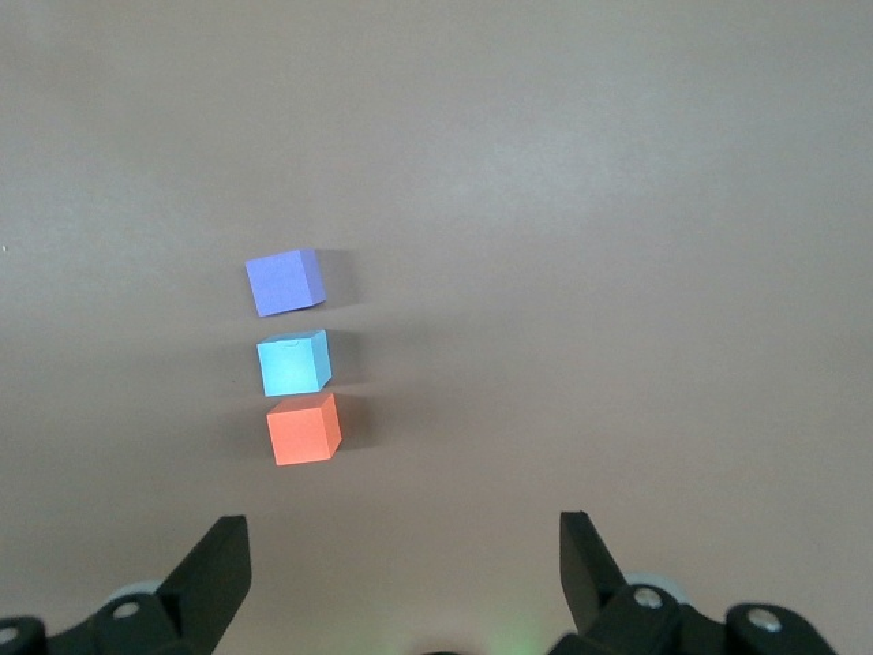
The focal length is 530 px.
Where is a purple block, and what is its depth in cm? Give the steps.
Pixel: (284, 281)
Edge pixels: (252, 291), (321, 273)
Apparent span = sqrt((321 - 252)**2 + (291 - 273)**2) = 71 px
Actual span ~ 7.5 cm
Distance from the camera = focal length * actual span / apparent span = 530 * 7.5 / 71 = 56.0 cm
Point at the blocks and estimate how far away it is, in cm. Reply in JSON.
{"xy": [303, 431], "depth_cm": 58.9}
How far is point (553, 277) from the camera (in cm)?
60.5
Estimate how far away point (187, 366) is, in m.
0.644
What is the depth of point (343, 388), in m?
0.641
